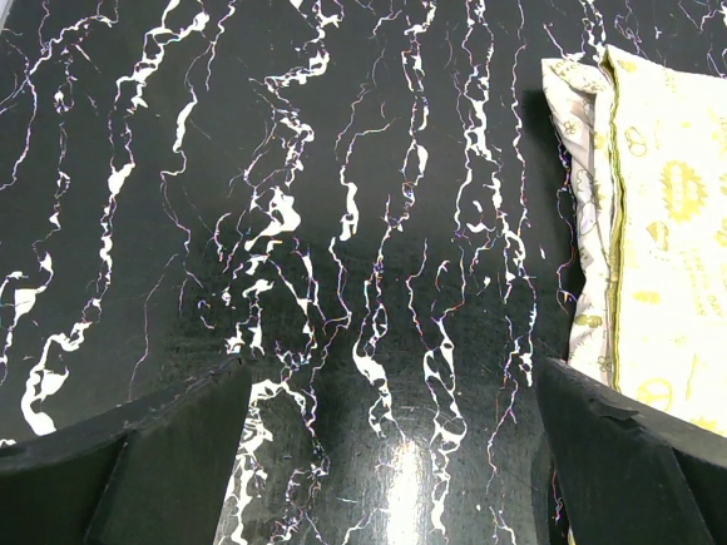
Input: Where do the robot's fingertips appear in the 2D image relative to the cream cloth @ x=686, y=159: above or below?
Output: below
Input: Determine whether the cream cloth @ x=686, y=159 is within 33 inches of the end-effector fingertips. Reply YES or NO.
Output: YES
